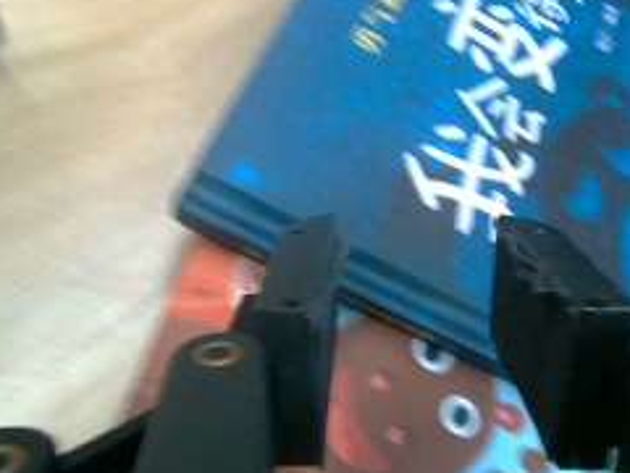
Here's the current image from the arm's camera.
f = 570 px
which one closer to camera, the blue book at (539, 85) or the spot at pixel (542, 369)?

The spot at pixel (542, 369) is closer.

